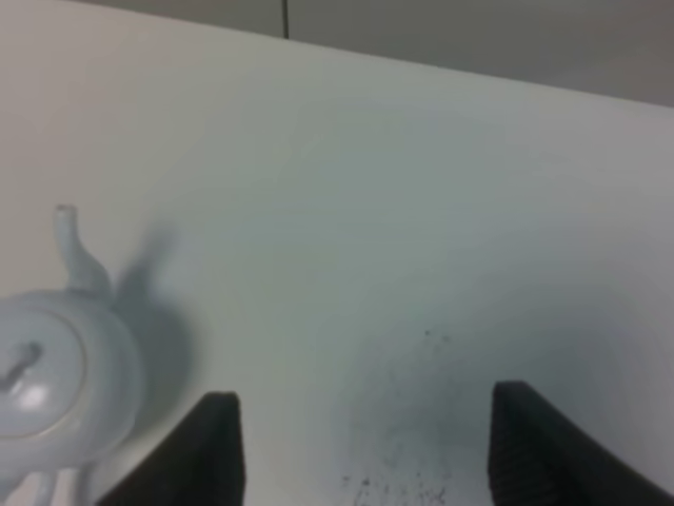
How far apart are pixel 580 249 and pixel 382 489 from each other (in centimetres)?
15.3

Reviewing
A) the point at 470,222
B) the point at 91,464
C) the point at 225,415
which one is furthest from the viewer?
the point at 470,222

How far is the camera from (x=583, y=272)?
0.319 metres

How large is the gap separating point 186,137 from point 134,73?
0.161 ft

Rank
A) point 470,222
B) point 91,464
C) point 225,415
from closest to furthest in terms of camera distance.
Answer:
1. point 225,415
2. point 91,464
3. point 470,222

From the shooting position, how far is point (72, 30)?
35.7 cm

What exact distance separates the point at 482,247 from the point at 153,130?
183mm

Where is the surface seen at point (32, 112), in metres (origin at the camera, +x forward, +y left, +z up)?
(0.342, 0.162, 0.077)

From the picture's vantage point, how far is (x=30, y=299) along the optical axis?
0.791ft

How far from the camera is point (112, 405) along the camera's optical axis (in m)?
0.240

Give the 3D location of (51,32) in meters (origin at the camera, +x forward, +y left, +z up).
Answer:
(0.357, 0.159, 0.125)

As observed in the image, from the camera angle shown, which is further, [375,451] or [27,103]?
[27,103]

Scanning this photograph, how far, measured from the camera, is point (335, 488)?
0.286m

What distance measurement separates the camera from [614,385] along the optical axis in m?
0.301

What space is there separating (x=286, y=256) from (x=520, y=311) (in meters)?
0.119

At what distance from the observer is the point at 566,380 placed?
302 millimetres

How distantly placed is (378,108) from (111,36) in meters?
0.154

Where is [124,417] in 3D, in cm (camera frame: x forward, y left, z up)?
(25.0, 8.2, -6.3)

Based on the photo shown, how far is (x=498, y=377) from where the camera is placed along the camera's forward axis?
30.2 centimetres

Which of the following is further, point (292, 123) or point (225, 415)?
point (292, 123)

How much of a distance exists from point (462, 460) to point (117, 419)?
15.1 centimetres

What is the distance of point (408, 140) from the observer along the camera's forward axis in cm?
34.1
